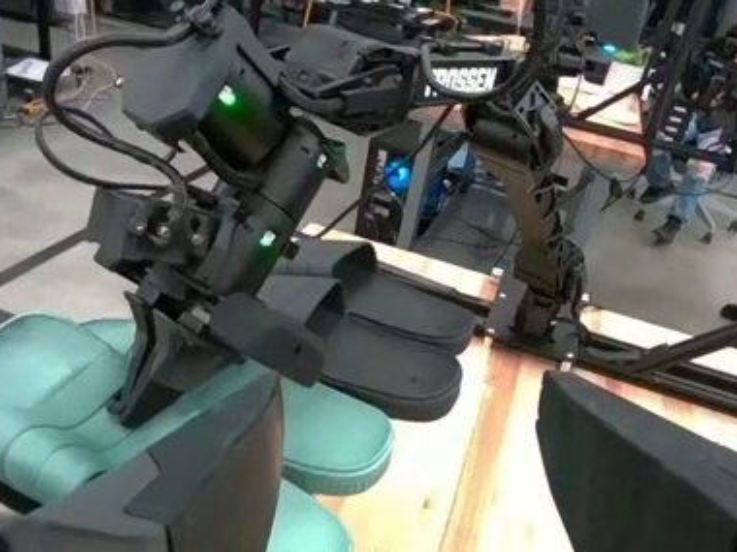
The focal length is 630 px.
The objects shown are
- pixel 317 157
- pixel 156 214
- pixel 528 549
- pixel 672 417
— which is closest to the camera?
pixel 156 214

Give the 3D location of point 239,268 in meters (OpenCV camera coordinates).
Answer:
(-0.074, -0.004, 0.359)

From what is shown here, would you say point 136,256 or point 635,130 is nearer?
point 136,256

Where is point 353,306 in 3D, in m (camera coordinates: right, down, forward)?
(-0.013, 0.028, 0.569)

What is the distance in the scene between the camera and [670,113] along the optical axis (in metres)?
2.094

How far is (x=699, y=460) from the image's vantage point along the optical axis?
2.81 inches

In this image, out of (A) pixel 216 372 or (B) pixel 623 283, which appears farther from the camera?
(B) pixel 623 283

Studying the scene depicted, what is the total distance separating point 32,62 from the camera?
3889 mm

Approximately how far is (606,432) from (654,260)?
3571 mm

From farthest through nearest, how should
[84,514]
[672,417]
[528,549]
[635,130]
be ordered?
[635,130] → [672,417] → [528,549] → [84,514]

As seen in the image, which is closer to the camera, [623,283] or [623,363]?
[623,363]

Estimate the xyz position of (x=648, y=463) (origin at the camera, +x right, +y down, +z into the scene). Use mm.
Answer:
(33, 22, 73)

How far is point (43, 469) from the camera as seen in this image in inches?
13.10

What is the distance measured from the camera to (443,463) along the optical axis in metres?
0.660

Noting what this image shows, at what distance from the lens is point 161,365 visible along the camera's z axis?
0.364 m

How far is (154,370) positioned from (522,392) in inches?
21.26

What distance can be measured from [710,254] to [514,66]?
3.534m

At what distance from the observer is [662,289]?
119.70 inches

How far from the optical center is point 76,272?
7.666 ft

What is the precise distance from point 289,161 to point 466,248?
2281mm

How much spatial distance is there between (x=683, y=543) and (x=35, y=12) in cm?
499.1

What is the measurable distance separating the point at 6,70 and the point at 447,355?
3.976m

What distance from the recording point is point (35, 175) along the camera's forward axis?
9.812 ft
